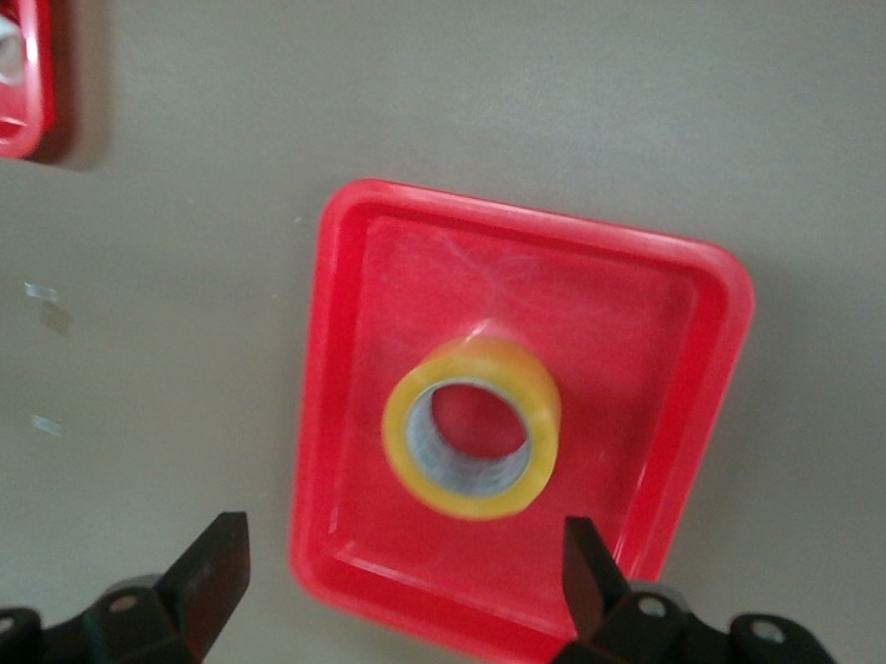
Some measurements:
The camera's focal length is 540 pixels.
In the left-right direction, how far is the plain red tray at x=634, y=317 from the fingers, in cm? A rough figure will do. right: 13cm
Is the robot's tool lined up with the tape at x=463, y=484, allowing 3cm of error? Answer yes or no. no
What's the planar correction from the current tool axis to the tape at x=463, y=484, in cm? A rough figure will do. right: 2cm, then down: 6cm
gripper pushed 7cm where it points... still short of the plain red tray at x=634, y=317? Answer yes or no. yes
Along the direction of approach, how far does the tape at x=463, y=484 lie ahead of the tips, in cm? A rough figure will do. 19cm
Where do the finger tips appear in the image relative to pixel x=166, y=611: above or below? above
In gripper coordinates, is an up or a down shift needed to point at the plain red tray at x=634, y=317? up
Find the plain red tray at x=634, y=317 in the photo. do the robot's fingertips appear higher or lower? lower
